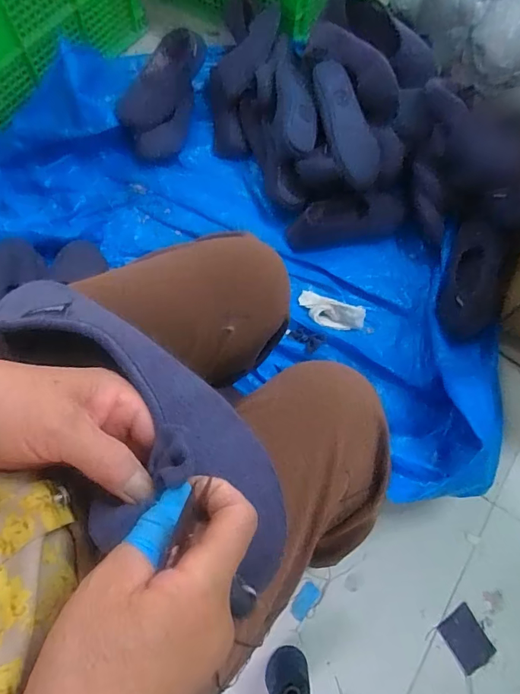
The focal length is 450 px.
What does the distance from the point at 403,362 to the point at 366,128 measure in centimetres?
46.4

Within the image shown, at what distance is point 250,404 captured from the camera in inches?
13.54

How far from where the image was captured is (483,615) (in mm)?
725

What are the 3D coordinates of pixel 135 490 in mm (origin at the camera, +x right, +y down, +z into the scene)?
(-65, 75, 235)

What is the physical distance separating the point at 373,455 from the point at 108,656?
234mm

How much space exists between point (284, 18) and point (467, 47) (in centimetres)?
44.5

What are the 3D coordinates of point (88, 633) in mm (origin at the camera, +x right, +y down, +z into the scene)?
(-68, 113, 176)

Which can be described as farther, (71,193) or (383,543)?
(71,193)

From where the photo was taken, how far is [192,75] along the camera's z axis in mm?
983

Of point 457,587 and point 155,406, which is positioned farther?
point 457,587

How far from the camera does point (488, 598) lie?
2.413 feet

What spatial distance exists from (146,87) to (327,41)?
393 millimetres

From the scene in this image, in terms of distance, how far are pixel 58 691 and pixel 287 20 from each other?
1261mm

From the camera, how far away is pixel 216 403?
0.940 feet

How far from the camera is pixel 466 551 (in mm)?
761

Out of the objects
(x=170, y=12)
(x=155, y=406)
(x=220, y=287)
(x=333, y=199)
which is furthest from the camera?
(x=170, y=12)

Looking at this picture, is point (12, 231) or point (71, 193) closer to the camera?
point (12, 231)

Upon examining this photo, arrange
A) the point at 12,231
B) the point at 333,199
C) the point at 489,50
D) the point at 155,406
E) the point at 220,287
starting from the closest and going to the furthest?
the point at 155,406, the point at 220,287, the point at 12,231, the point at 333,199, the point at 489,50

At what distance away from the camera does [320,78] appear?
885mm

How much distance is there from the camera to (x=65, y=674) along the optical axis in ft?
0.556

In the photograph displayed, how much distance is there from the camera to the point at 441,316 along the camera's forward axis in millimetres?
843

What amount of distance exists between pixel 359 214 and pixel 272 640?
0.807m

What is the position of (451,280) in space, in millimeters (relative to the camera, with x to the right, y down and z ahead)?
(382, -133, 889)
